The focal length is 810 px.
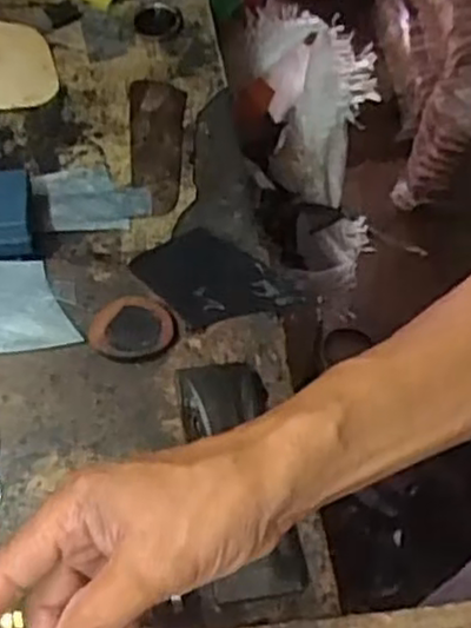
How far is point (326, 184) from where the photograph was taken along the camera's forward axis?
91.9cm

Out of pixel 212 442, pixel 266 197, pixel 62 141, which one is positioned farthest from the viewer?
pixel 266 197

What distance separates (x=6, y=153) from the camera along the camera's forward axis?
65.7cm

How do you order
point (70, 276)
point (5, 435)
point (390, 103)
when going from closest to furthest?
point (5, 435) < point (70, 276) < point (390, 103)

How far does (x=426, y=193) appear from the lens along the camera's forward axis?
1.616 metres

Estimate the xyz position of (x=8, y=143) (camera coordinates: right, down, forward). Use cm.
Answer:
(-18.8, -14.1, 66.0)

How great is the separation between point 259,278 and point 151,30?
28.1cm

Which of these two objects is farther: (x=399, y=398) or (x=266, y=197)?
(x=266, y=197)

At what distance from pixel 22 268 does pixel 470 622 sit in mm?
373

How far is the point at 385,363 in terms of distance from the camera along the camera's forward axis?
0.358 m

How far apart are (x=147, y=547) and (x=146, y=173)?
1.317 feet

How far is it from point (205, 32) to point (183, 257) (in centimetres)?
24.9

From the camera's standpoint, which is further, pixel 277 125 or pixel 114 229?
pixel 277 125

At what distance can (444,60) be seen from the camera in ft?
5.505

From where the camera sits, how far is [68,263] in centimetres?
59.7

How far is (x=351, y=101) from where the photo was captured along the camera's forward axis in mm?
872

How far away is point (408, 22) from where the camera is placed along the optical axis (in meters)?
1.820

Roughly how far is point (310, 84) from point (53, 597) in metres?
0.709

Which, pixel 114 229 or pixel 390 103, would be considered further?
pixel 390 103

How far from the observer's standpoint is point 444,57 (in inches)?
65.84

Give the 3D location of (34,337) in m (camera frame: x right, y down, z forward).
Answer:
(-0.140, 0.016, 0.557)

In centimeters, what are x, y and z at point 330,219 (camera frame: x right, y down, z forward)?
(10.4, -10.4, 89.9)

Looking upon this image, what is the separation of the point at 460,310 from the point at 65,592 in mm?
216
